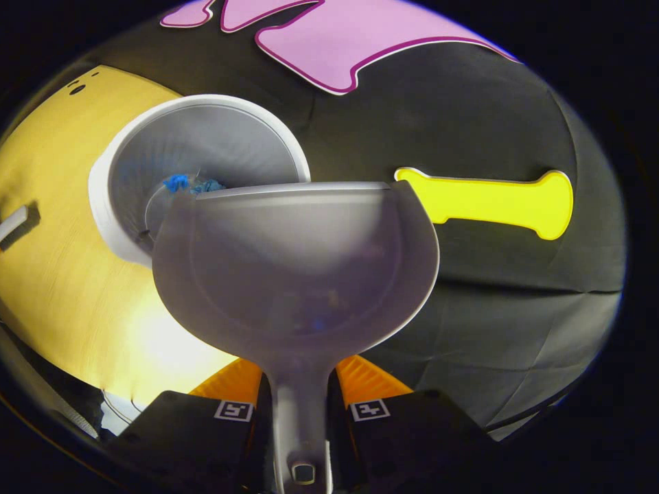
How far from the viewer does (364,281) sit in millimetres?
172

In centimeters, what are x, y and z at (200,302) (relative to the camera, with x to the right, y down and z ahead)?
(-9.3, 4.6, 13.4)

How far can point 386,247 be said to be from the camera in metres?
0.18

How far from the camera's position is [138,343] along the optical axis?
0.871 ft

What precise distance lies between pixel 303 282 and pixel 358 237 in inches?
2.41

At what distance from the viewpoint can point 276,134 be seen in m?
0.25

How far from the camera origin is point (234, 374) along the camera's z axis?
8.9cm

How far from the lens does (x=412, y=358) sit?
2.217 ft

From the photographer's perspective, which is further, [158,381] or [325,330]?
[158,381]

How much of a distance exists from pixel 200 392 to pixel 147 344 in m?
0.39

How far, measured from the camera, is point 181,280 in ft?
0.43

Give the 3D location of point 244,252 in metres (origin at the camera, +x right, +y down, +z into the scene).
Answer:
(-0.069, 0.005, 0.168)

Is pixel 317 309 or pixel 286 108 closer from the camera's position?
pixel 317 309

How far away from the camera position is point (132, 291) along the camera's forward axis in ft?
0.91

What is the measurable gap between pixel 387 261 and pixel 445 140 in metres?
0.21

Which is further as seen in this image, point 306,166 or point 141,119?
point 306,166

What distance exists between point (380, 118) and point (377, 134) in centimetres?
3.4

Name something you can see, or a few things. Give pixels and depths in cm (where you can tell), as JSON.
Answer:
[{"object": "desktop", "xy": [54, 274]}, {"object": "white ribbed garbage bin", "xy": [126, 219]}, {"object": "broom", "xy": [7, 226]}, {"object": "grey dustpan", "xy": [294, 264], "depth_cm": 17.2}]
